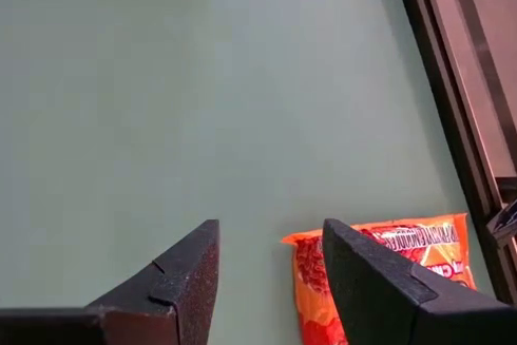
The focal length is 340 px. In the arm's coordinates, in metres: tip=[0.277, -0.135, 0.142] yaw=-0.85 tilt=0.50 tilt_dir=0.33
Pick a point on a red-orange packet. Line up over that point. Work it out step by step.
Red-orange packet: pixel (427, 245)
Where the gripper would land: (221, 227)
Offset right in the picture ≈ 0.156 m
Offset up in the picture ≈ -0.013 m
Picture right, in the arm's axes = (cos(yaw), sin(yaw)) = (cos(-0.85), sin(-0.85)) = (0.660, -0.751)
Picture up, in the arm's axes = (-sin(yaw), cos(yaw)) = (0.751, 0.660)
Move = offset right × picture right + offset up × picture up = 0.156 × (0.660, -0.751) + (-0.013) × (0.751, 0.660) = (0.093, -0.126) m
Goal = tip + move = (0.277, -0.135) + (0.093, -0.126) = (0.370, -0.261) m
Distance to move = √(0.093² + (-0.126)²) = 0.157 m
Lined up before moving (within 0.02 m)? 0.157 ≥ 0.02, so no
